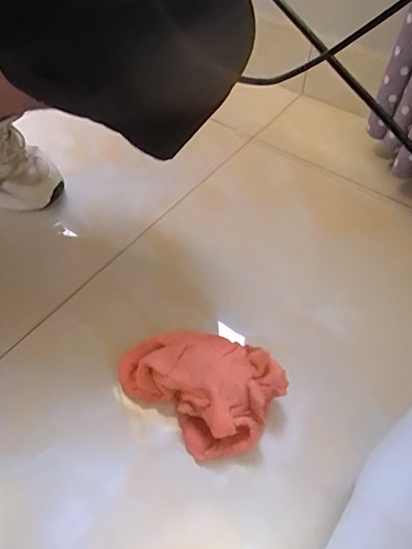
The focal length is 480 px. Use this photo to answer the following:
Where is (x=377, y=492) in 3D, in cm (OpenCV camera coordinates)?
(15.2, 19.2, 43.3)

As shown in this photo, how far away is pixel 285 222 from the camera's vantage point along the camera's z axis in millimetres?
789

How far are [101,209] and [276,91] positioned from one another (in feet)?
1.438

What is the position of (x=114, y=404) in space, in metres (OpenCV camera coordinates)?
(-0.106, 0.151, 0.564)

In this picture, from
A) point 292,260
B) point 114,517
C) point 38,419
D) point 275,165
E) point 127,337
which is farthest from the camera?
point 275,165

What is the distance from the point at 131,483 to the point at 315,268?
15.74 inches

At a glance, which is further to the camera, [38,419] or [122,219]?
[122,219]

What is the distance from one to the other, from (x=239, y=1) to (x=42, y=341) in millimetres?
460

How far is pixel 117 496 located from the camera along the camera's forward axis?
0.500 meters

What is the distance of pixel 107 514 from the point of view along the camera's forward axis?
48.6cm

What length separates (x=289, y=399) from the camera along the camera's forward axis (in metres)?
0.569

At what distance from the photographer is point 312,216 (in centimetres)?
79.5

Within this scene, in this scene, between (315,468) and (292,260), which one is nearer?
(315,468)

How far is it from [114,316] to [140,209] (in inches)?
8.88

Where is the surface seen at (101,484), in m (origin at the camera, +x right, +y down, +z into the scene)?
(-0.109, 0.218, 0.504)

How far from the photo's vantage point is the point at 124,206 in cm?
79.9

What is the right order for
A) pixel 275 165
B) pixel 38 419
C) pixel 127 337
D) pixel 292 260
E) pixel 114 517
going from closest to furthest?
pixel 114 517, pixel 38 419, pixel 127 337, pixel 292 260, pixel 275 165

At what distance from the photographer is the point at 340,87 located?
0.882 m

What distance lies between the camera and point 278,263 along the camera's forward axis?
0.726 metres

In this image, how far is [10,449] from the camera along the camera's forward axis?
1.689 feet

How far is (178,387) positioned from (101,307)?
0.639 ft

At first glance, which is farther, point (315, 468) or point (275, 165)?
point (275, 165)

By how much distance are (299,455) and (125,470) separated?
18.7cm
